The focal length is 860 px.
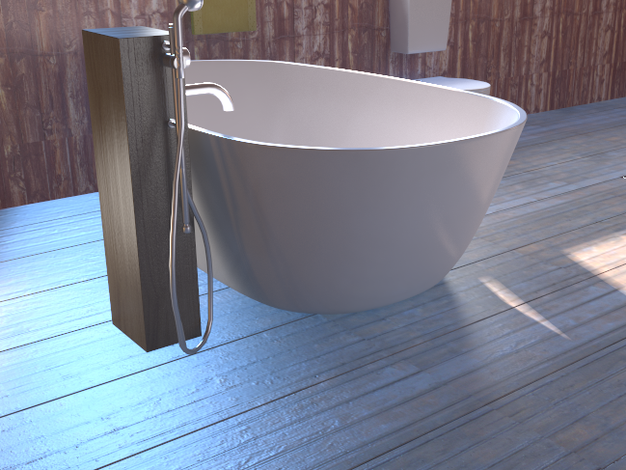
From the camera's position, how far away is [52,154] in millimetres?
4201

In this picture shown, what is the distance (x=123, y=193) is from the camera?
257cm

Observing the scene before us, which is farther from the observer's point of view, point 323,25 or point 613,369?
point 323,25

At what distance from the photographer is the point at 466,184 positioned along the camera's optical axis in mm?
2663

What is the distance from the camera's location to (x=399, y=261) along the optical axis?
2729mm

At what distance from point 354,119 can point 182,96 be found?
1.44m

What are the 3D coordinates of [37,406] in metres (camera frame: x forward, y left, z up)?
(2.40, 0.75, -0.47)

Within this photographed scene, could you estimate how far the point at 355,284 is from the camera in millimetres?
2744

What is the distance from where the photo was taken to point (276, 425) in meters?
2.28

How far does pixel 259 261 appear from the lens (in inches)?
109

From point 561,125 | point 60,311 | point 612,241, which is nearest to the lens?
point 60,311

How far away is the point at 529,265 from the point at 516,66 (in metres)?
2.96

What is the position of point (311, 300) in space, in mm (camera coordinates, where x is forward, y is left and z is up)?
(2814, 5, -215)

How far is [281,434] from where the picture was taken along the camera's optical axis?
2232mm

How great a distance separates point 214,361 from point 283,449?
1.75 feet

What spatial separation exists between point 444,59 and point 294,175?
329cm

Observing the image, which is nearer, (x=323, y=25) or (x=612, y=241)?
(x=612, y=241)

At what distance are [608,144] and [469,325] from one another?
9.48 ft

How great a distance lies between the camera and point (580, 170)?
15.3ft

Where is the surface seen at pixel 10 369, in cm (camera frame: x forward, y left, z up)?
(261, 90, -40)

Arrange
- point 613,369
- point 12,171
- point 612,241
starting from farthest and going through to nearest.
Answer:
point 12,171
point 612,241
point 613,369

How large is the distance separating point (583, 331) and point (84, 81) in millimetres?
2661

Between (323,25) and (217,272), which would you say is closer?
(217,272)
